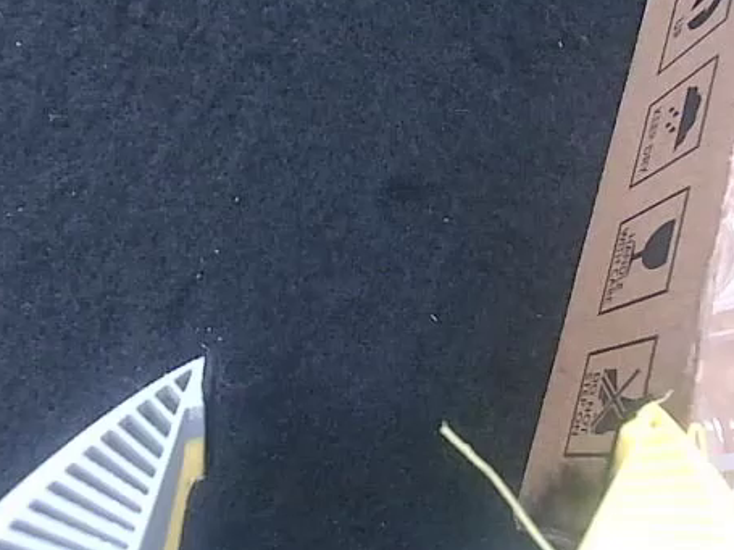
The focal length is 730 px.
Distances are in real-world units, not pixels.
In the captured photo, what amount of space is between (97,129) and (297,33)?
5.5 centimetres

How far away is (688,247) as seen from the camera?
0.15 meters

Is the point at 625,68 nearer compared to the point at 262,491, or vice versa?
the point at 262,491

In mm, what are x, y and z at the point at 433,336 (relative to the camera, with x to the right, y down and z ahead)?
(15, 14, 170)

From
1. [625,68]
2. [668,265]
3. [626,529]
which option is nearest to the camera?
[626,529]

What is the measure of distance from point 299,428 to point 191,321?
0.03m

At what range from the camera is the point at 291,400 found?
15.8 cm

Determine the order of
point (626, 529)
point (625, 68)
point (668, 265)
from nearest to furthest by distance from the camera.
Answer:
1. point (626, 529)
2. point (668, 265)
3. point (625, 68)

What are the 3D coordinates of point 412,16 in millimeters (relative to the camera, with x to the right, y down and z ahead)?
(11, -66, 189)

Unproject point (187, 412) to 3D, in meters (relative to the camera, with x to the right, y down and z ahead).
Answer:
(-0.030, 0.023, 0.121)

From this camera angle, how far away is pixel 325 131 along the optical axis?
6.90 inches

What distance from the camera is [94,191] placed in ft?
0.52

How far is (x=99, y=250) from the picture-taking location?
0.15 meters

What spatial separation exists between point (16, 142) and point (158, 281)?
0.144ft

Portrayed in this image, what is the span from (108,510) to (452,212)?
0.360 ft

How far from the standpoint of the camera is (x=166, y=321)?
155mm

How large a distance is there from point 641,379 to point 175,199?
0.332 ft

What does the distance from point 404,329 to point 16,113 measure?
9.9cm

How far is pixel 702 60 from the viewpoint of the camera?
162 mm

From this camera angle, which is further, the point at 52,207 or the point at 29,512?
the point at 52,207

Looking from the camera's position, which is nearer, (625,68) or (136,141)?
(136,141)

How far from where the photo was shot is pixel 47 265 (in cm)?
15.1

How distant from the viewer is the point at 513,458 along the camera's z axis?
0.17 m
